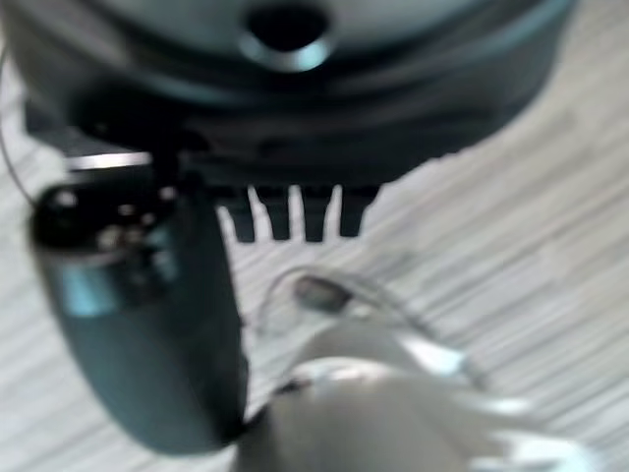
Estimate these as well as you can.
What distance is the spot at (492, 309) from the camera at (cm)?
62.4
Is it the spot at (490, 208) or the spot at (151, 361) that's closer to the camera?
spot at (151, 361)
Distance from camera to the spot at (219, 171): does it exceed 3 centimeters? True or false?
true
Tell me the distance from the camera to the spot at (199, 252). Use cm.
6.5
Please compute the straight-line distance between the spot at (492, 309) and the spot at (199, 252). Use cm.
70.0
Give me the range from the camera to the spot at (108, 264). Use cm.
5.3
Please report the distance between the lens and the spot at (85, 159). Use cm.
5.7
